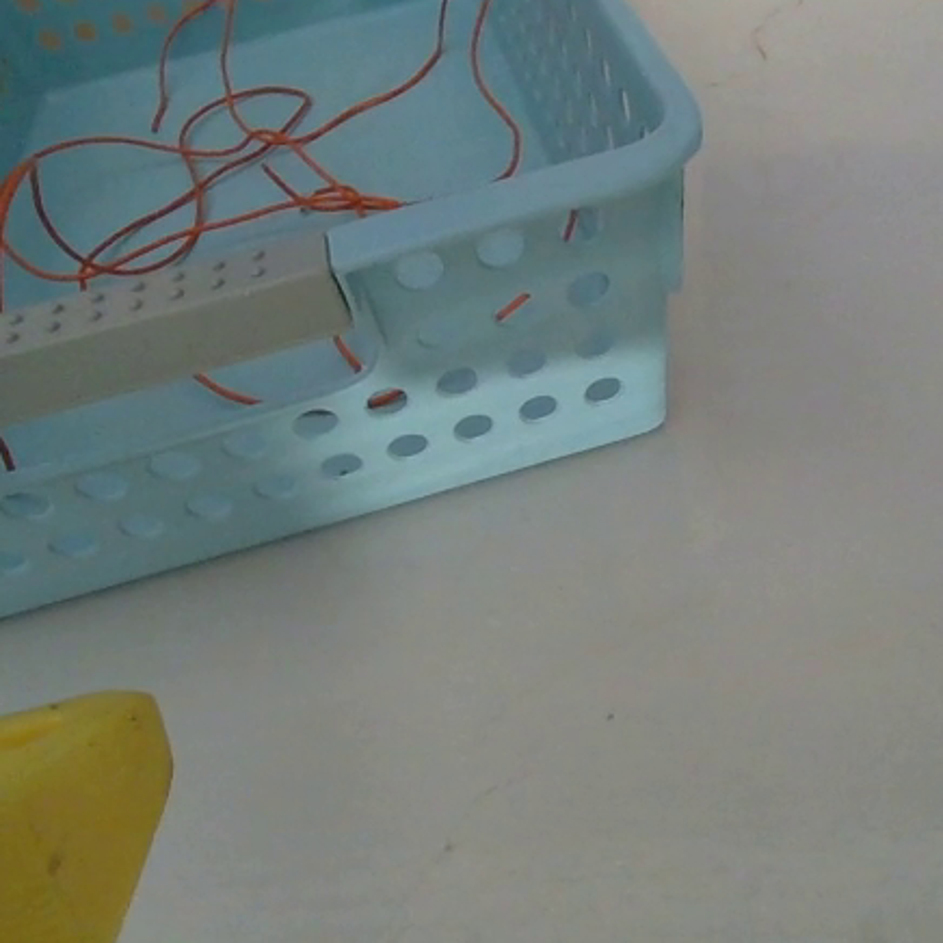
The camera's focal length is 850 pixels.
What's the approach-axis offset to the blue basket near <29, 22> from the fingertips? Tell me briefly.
The axial distance from the jaws to the blue basket near <29, 22> is 11.9 in.
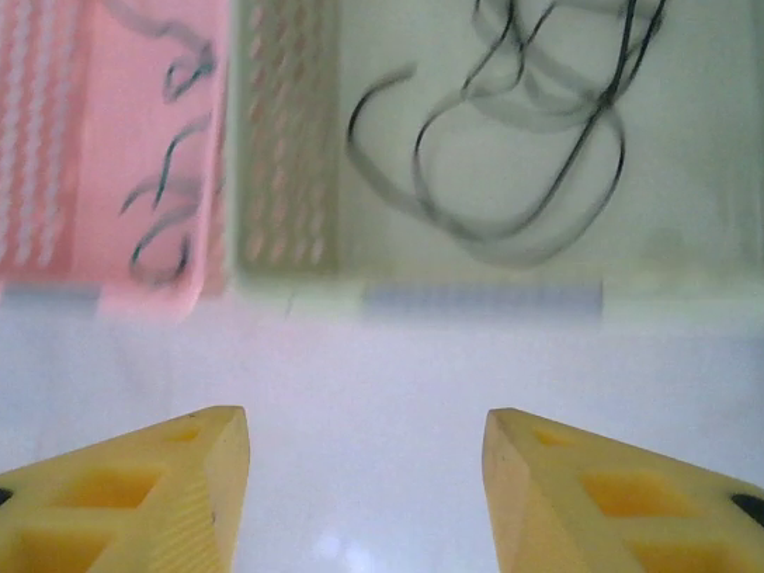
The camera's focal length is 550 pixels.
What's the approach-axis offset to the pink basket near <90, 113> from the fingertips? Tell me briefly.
The axial distance from the jaws to the pink basket near <90, 113> is 13.1 in.
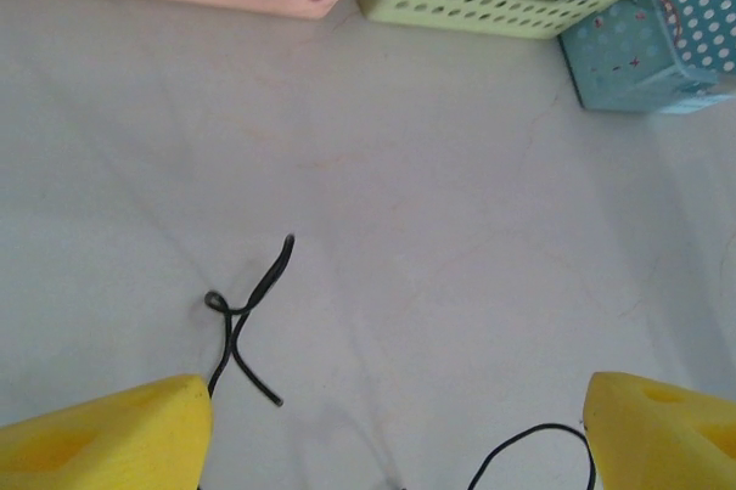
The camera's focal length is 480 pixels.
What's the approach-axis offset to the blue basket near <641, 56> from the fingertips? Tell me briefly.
The axial distance from the jaws to the blue basket near <641, 56> is 12.1 in.
